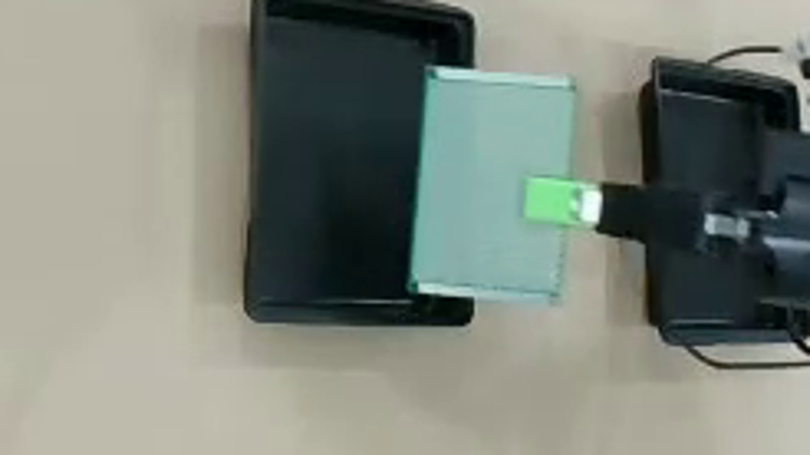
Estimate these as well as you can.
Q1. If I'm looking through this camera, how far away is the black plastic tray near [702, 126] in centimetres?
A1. Seen from the camera, the black plastic tray near [702, 126] lies at a depth of 80.3 cm.

